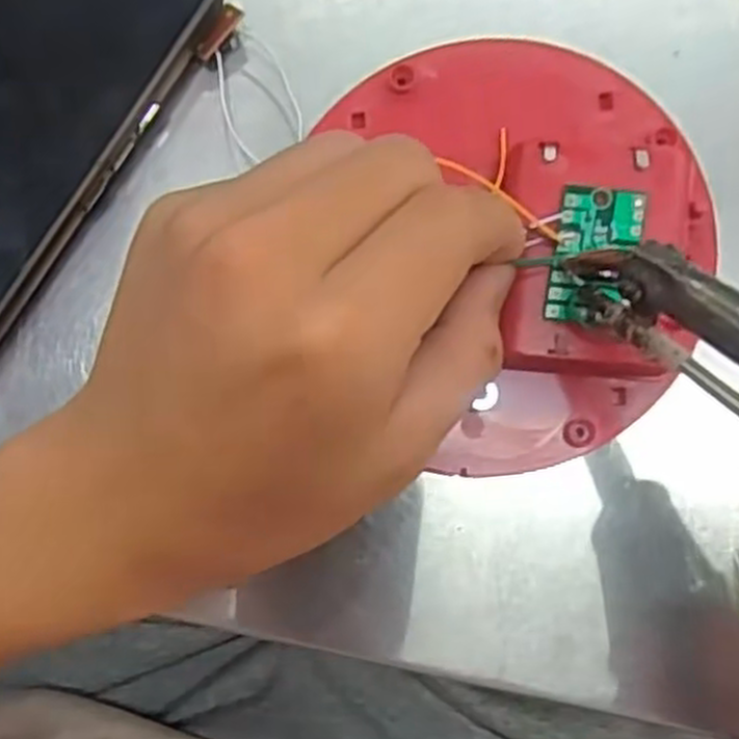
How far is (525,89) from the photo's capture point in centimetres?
26.0

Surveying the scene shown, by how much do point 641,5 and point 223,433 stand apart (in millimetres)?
189

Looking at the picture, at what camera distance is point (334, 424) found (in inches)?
6.66

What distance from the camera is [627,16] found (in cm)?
27.4

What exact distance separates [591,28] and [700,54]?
3.2 cm

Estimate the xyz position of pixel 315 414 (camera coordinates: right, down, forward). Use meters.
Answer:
(-0.011, 0.009, 0.165)

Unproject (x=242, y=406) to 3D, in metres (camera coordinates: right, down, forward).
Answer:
(-0.027, 0.008, 0.168)

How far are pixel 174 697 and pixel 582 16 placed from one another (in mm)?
320

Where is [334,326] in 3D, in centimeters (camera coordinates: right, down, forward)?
(-0.8, -0.8, 16.1)

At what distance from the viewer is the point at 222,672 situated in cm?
38.7

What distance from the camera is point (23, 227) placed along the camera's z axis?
0.776 feet

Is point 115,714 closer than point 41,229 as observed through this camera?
No

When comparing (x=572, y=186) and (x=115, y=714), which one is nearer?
(x=572, y=186)

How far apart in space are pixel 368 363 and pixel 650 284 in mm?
75

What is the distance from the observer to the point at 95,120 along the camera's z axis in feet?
0.793

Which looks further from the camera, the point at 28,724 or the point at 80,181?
the point at 28,724

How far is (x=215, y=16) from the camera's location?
0.254 meters

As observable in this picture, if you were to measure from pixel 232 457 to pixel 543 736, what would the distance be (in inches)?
9.41

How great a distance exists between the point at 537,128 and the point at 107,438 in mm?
153

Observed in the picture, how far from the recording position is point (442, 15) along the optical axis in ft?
0.881

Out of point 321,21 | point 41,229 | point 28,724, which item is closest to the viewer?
point 41,229

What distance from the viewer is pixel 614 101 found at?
263 millimetres

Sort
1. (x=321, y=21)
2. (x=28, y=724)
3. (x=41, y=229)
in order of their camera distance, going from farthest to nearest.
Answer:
(x=28, y=724)
(x=321, y=21)
(x=41, y=229)
